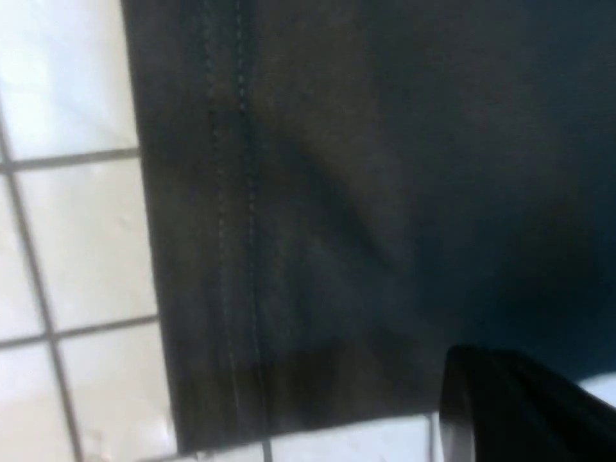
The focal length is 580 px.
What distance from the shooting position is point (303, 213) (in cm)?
13.7

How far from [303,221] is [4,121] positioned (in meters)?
0.068

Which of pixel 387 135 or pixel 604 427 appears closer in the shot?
pixel 604 427

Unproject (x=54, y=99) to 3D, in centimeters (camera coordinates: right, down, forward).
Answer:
(-5.2, -2.7, 11.7)

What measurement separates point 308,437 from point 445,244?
0.213 feet

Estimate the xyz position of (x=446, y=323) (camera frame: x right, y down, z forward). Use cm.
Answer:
(3.5, 2.4, 15.1)

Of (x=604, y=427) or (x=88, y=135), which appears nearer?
(x=604, y=427)

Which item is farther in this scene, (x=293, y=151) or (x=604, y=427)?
(x=293, y=151)

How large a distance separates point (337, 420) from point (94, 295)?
72 millimetres

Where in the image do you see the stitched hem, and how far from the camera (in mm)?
(231, 225), 134 mm

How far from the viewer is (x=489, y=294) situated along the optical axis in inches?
5.94

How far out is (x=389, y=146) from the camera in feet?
0.447

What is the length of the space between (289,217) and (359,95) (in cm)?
3.2

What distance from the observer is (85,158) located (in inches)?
4.85

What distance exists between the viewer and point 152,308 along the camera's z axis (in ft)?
0.455

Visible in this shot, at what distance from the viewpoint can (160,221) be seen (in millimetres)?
132

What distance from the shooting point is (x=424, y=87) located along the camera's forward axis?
0.135 m

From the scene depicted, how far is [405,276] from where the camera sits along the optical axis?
145 mm
